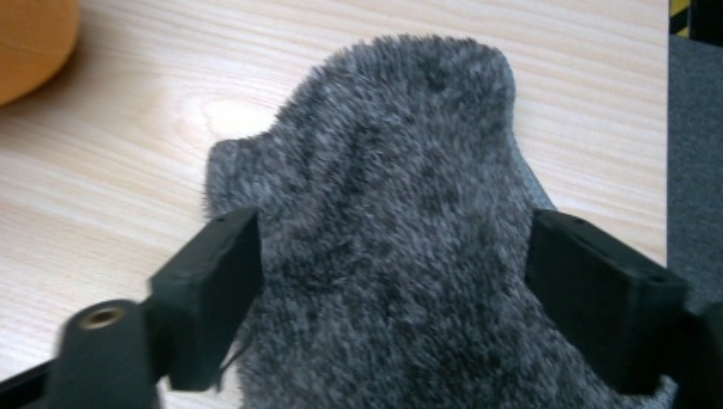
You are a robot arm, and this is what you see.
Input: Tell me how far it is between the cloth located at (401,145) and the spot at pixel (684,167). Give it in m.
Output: about 1.14m
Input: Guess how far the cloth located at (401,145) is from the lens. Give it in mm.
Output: about 131mm
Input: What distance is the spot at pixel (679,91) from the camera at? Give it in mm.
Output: about 1032mm
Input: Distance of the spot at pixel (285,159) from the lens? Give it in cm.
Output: about 14cm
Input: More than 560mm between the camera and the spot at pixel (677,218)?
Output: yes
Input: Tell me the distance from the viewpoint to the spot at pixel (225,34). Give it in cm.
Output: about 19cm
